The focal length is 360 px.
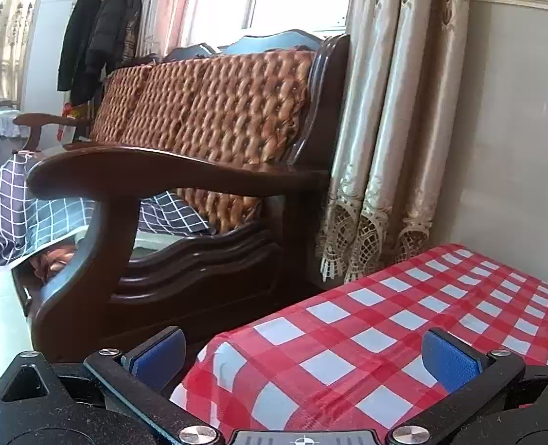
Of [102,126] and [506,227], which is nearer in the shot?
[506,227]

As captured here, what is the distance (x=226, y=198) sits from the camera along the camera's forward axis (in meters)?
0.839

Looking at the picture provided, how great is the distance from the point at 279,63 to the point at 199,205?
1.339 feet

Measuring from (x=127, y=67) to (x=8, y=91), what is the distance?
1610mm

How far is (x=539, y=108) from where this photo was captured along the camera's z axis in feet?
1.709

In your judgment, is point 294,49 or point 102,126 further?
point 102,126

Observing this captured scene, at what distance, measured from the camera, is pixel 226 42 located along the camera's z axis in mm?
1143

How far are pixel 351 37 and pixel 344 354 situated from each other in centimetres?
67.2

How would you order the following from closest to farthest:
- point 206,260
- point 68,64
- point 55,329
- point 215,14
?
point 55,329, point 206,260, point 215,14, point 68,64

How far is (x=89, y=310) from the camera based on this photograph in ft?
1.620

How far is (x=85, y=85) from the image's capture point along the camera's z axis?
1813 millimetres

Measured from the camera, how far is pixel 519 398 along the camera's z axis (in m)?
0.072

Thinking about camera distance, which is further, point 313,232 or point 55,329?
point 313,232

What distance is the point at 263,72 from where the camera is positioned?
2.817 feet

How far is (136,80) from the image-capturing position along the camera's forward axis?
4.882ft

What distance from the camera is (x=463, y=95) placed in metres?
0.636

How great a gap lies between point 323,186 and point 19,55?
9.458ft

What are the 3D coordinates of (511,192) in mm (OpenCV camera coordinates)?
(447, -63, 579)

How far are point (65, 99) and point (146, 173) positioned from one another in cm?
200.6

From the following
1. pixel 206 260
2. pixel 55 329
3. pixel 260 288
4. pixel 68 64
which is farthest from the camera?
pixel 68 64

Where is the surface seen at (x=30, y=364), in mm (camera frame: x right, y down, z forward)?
(-67, 37, 77)

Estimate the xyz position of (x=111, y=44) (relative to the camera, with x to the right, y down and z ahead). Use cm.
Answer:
(-89.6, -96.9, 166.4)

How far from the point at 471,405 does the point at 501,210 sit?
666mm
